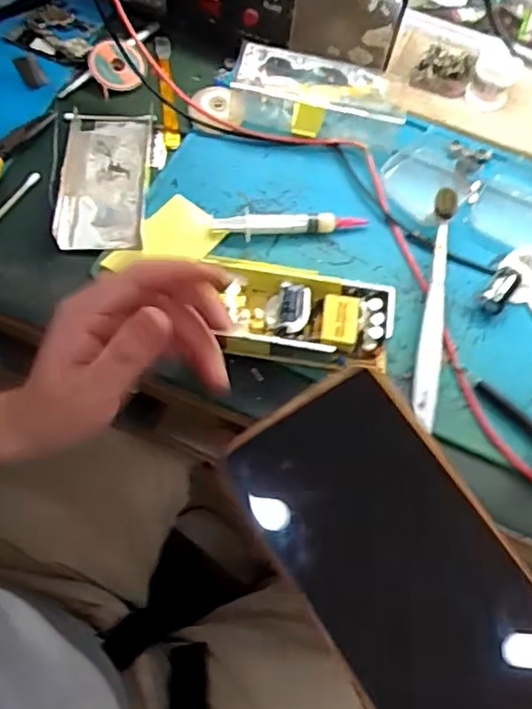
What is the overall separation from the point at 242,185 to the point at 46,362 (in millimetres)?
224

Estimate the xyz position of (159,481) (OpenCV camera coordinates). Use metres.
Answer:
(-0.102, 0.122, 0.590)

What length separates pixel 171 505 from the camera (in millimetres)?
624

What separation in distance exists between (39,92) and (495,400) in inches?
16.43

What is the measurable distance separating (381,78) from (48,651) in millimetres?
481

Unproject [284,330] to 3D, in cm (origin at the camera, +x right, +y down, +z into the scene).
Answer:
(1.2, -1.5, 39.9)

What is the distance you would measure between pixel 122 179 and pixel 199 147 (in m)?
0.07

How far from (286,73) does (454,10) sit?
0.20 m

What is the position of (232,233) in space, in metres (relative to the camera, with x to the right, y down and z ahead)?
(-0.024, -0.088, 0.447)

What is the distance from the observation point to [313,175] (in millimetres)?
480

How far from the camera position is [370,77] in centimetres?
48.4

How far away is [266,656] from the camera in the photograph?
0.58m

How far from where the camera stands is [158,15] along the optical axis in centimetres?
52.5

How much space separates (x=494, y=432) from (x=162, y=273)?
23.4cm

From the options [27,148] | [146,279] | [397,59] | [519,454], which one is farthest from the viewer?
[397,59]

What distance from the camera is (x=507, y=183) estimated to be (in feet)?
1.59

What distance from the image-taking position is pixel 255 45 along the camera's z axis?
1.595ft

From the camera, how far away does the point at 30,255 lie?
0.44 meters

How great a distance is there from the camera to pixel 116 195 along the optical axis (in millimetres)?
464

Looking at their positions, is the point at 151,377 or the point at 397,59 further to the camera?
the point at 397,59

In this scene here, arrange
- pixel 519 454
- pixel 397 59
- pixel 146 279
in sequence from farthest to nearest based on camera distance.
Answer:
pixel 397 59 > pixel 519 454 > pixel 146 279

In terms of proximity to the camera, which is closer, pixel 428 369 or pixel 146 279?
pixel 146 279

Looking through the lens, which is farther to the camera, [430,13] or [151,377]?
[430,13]
